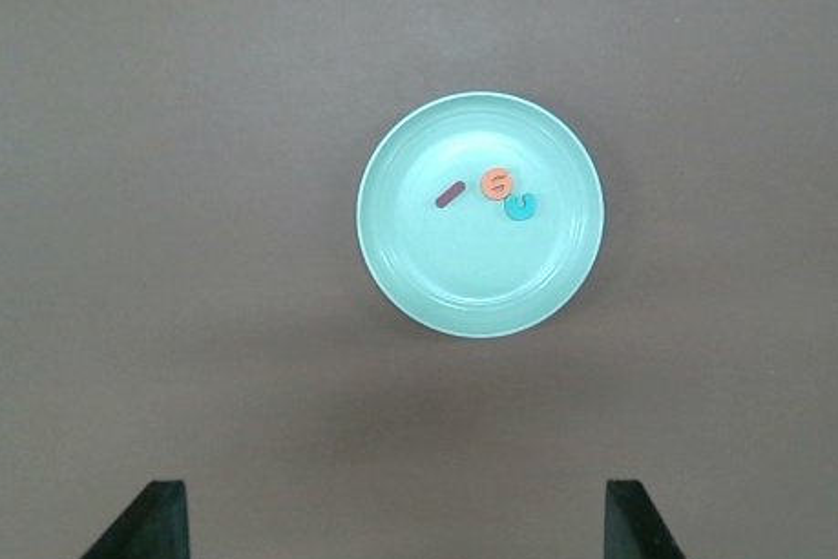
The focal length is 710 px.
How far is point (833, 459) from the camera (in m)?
0.619
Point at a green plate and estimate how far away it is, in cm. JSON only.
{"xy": [477, 273], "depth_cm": 58.8}
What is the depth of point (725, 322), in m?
0.604
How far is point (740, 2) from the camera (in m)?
0.575
